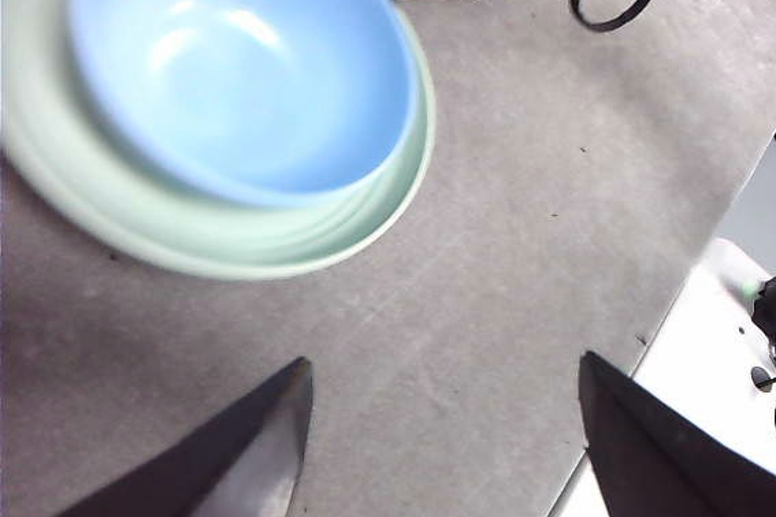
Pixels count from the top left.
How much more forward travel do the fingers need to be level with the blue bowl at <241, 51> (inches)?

around 9.2 inches

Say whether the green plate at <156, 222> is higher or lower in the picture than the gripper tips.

higher

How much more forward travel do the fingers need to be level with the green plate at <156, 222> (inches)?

around 6.3 inches

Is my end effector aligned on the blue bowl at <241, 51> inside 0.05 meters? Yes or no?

no

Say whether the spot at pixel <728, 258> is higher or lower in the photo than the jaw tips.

higher

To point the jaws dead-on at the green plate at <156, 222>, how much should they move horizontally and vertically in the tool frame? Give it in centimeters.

left by 13.3 centimeters / down by 2.7 centimeters

